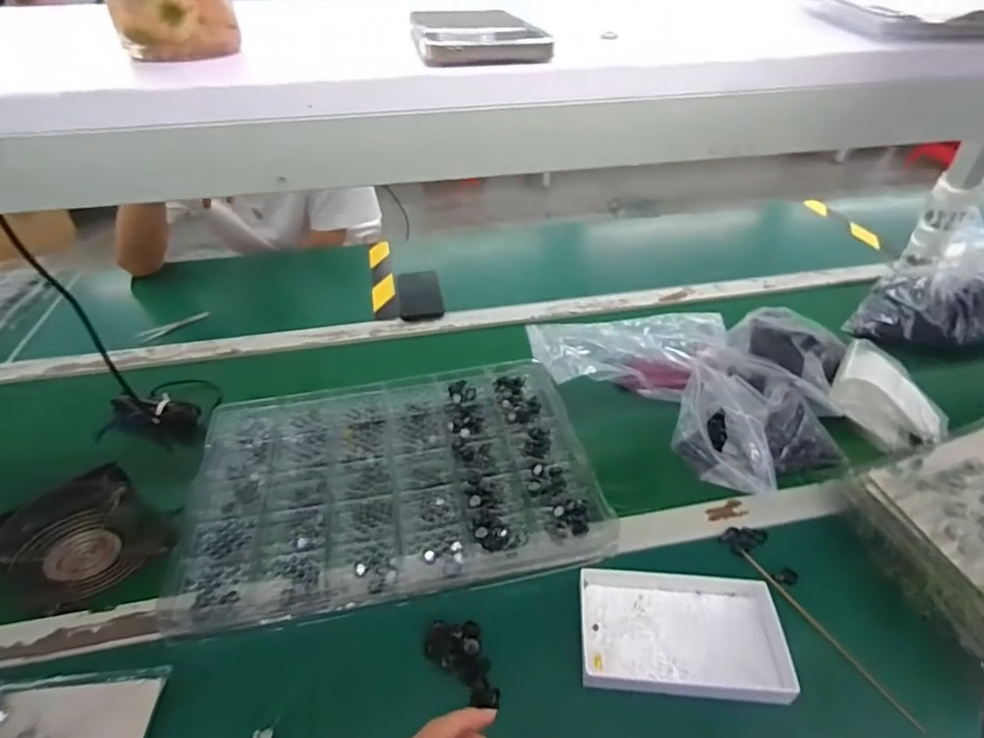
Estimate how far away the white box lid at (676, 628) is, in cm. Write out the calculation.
Edge pixels: (580, 628), (788, 644)
True size: about 19.3 cm
Apparent size = sqrt((788 - 580)^2 + (644 - 628)^2) = 209 px
Focal length: about 550 px
Distance = focal length * true size / apparent size = 550 * 19.3 / 209 = 50.8 cm
